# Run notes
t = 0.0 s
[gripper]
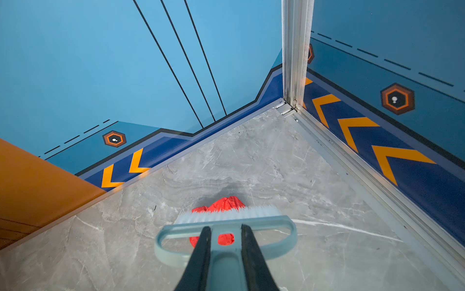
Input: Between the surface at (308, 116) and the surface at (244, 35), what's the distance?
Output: 26.1 cm
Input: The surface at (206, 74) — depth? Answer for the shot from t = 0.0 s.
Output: 35.9 cm
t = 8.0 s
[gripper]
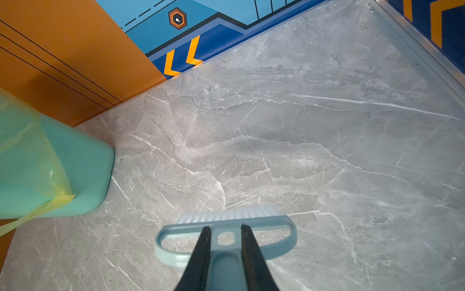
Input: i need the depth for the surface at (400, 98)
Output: 27.6 cm
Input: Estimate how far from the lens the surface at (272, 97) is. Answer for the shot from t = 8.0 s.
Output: 35.6 cm
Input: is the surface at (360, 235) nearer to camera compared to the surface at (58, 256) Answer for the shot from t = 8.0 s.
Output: Yes
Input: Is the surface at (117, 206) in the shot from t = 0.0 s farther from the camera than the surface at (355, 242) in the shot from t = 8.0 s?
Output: Yes
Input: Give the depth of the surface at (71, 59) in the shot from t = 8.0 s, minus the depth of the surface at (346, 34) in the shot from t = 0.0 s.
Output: 14.9 cm
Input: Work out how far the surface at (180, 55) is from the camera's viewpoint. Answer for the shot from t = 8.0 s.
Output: 47.5 cm
